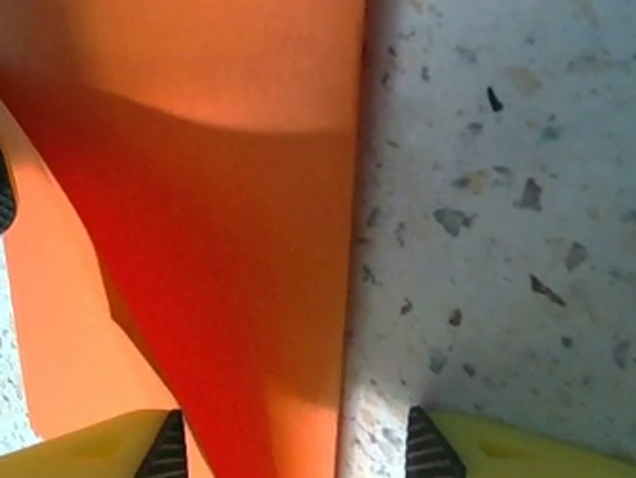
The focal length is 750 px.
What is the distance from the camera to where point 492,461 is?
77 mm

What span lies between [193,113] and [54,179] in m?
0.05

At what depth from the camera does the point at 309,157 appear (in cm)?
9.1

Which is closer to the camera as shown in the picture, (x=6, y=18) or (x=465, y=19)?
(x=465, y=19)

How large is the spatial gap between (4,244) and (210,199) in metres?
0.07

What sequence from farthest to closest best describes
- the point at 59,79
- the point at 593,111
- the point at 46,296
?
the point at 46,296 > the point at 59,79 > the point at 593,111

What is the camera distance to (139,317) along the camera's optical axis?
131 millimetres

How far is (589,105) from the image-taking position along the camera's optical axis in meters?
0.07

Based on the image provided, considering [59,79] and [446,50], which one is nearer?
[446,50]

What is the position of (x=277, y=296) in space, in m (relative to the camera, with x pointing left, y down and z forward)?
(0.006, 0.008, 0.104)

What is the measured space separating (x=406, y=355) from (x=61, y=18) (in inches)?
2.95

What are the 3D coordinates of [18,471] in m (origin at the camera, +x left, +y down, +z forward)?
(0.030, 0.023, 0.074)

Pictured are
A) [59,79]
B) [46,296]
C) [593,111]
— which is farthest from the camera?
[46,296]

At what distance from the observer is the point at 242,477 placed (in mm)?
125

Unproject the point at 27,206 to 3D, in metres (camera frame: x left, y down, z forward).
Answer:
(0.058, -0.006, 0.146)

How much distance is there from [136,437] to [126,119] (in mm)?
51

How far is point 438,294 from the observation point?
8.7 cm

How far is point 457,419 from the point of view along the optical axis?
0.288ft

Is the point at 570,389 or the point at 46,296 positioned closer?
the point at 570,389

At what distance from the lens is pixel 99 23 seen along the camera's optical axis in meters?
0.11

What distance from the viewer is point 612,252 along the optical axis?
2.81 inches
